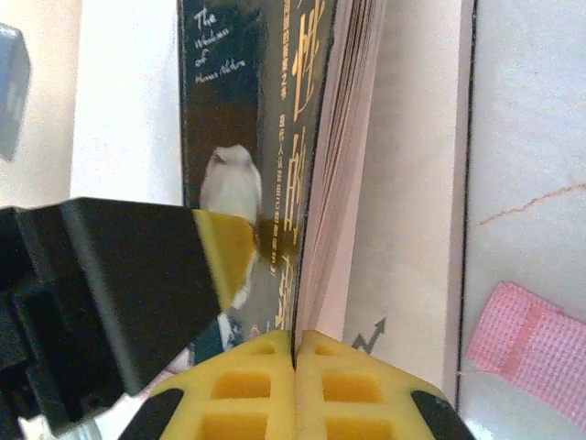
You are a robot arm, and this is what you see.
<question>Is the surface at (569,98) more than 20 cm from where the picture was taken?</question>
<answer>No.</answer>
<question>Less than 6 cm from the camera: is that where the surface at (374,261) is?</question>
<answer>No.</answer>
<question>For my depth test, please say which of the surface at (130,175) and the surface at (499,15) is the farther object.</question>
<answer>The surface at (130,175).</answer>
<question>So how far away from us is the surface at (458,230) in this picture? Use centimeters. No need to be exact.</question>
<answer>Roughly 11 cm.</answer>
<question>How far is the surface at (548,302) from me, looking through this camera? Use centimeters. No need to be exact.</question>
<answer>Roughly 10 cm.</answer>
<question>Camera distance of the surface at (521,251)? Use centimeters. No need to be exact.</question>
<answer>Roughly 10 cm.</answer>
<question>Measure how far the surface at (130,175) and the surface at (499,15) are from each other. Use centimeters. No need to be exact.</question>
<answer>Roughly 26 cm.</answer>
<question>If you measured straight from the surface at (548,302) to the surface at (374,261) with a ruler, what would you get? Use centimeters. No need to be exact.</question>
<answer>Roughly 5 cm.</answer>
